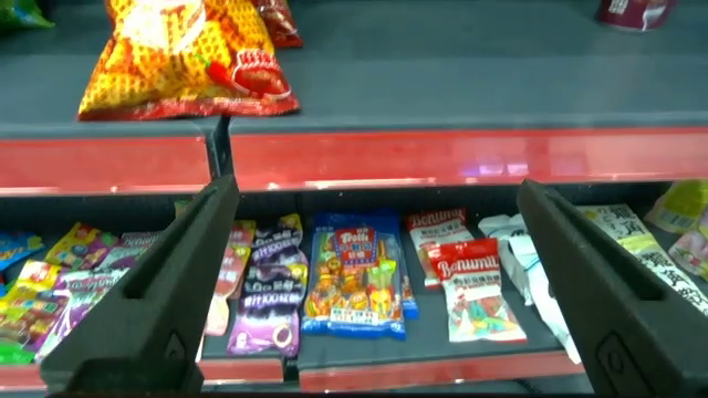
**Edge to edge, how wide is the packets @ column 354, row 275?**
0.134 m

